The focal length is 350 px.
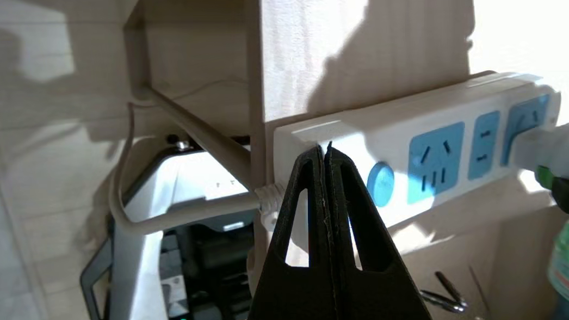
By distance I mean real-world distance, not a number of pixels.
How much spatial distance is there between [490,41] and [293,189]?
169mm

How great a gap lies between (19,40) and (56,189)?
1.059 ft

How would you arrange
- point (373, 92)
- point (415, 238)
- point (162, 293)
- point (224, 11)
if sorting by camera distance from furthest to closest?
point (224, 11), point (162, 293), point (415, 238), point (373, 92)

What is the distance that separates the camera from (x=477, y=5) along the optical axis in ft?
0.634

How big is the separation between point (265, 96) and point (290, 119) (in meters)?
0.016

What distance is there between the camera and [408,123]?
14.8cm

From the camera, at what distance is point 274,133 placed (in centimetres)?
15.8

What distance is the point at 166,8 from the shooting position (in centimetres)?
81.4

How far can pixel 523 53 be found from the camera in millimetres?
222

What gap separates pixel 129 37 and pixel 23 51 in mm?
205

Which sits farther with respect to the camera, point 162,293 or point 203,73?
point 203,73

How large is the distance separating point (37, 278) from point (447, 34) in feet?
3.304

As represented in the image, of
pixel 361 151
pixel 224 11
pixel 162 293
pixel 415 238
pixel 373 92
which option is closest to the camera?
pixel 361 151

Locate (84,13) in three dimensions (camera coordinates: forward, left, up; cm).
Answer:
(75.6, 42.1, 30.8)

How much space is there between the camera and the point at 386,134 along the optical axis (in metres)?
0.144

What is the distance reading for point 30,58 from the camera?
0.740 m

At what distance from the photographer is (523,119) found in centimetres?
18.7

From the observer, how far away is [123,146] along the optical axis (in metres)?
0.856

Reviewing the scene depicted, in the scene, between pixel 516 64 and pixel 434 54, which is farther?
pixel 516 64

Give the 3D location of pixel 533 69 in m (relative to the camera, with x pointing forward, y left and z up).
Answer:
(0.231, -0.165, 0.060)

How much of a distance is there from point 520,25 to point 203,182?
58.5 centimetres

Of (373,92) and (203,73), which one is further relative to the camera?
(203,73)

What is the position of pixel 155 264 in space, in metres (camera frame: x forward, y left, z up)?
(0.695, 0.255, -0.206)
